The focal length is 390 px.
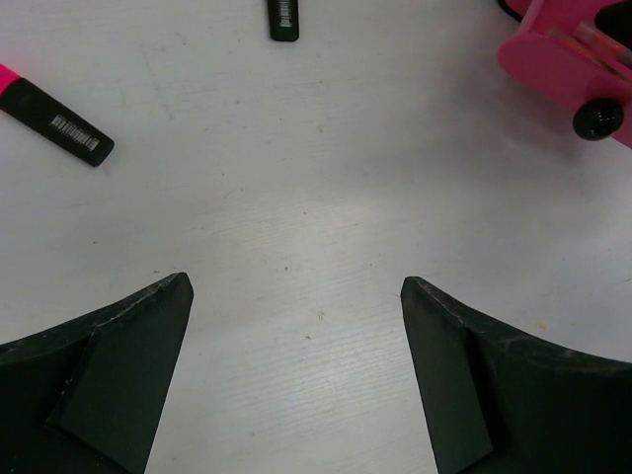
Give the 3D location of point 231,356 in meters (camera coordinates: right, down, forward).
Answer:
(-0.056, 0.085, 0.283)

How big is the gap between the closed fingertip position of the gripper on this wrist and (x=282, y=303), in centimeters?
15.0

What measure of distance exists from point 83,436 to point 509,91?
0.412m

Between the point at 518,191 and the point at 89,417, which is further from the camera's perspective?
the point at 518,191

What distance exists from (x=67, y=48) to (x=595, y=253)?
0.482 meters

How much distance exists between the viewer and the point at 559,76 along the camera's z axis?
27.9 cm

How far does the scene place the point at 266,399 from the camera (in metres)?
0.284

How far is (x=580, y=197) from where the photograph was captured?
365 mm

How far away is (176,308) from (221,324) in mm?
154

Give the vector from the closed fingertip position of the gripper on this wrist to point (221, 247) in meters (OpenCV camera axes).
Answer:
(-0.060, -0.012, 0.142)

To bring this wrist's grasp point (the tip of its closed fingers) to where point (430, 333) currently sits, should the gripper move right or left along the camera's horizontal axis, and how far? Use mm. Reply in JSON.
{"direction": "right", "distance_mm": 42}

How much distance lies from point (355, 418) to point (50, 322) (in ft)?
0.753

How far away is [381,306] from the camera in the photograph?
31.1 centimetres

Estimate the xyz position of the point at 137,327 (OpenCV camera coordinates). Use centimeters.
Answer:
(-4.7, 2.4, 10.6)

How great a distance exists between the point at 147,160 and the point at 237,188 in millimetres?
69

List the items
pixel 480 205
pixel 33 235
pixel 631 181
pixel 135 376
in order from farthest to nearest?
pixel 631 181 > pixel 480 205 > pixel 33 235 > pixel 135 376

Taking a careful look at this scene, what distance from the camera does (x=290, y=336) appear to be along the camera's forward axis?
0.294 metres

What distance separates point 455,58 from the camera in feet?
1.167

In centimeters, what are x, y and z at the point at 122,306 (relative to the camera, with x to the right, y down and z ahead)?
(-5.2, 1.8, 10.7)

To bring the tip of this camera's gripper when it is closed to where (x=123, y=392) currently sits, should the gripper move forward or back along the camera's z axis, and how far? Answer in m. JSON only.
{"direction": "back", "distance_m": 0.051}

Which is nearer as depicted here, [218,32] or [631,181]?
[218,32]

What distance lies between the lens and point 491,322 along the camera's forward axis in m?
0.096

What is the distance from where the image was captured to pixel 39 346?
79 mm

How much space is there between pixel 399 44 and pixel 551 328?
0.287 metres

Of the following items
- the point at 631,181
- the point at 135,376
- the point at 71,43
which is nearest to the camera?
the point at 135,376

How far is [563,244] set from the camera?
354 mm
